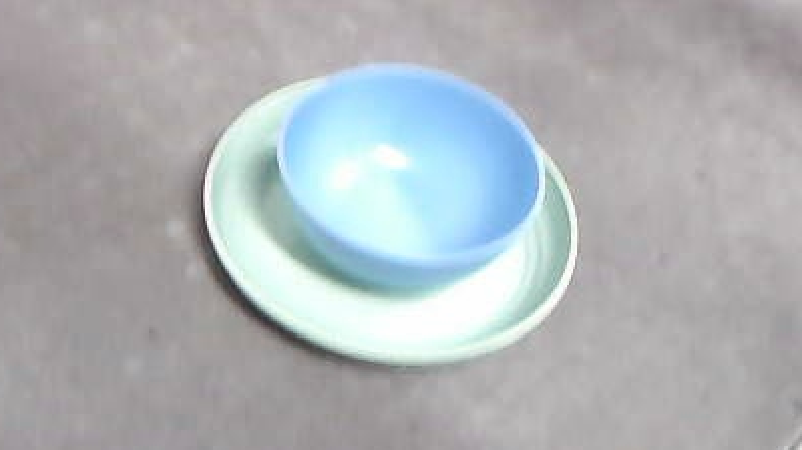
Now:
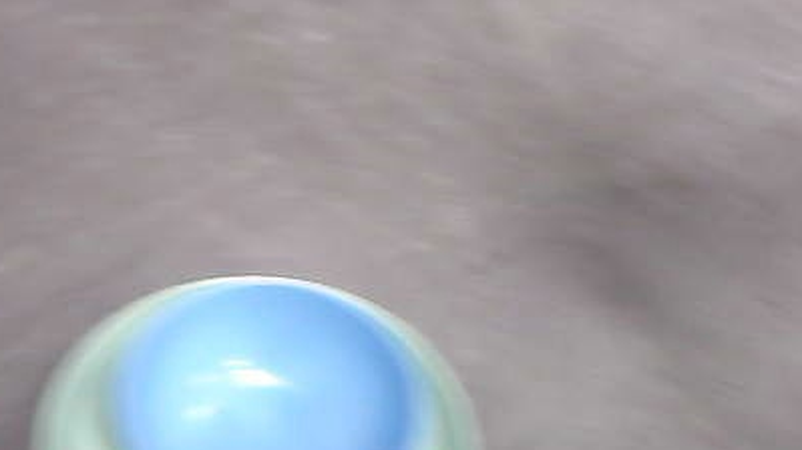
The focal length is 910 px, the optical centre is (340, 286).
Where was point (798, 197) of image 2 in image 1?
[744, 68]
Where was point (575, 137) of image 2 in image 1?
[518, 14]
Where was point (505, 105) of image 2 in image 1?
out of view
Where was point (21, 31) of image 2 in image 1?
out of view
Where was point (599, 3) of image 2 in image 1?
out of view
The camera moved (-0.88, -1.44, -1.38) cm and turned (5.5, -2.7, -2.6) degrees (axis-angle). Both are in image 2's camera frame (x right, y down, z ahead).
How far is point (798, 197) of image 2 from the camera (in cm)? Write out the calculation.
Same point in image 1: (744, 68)
Lens distortion: small
Corrected for the turn = (744, 68) rotated by (-5.5, 2.7, 2.6) degrees = (797, 174)
Shift in y = 174 − 197 = -23 px
Pixels from centre = 174 − 286 = -112 px
Depth = (focal length × move down − pixels from centre × move ahead) / shift = (910 × (-1.44) − (-112) × (-1.38)) / (-23) = (-1310.4 − 154.56) / (-23) = -1464.96 / (-23) = 63.7 cm
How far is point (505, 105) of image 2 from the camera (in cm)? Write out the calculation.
Same point in image 1: out of view, so can't triangulate
Depth by eye ≈ 67.6 cm
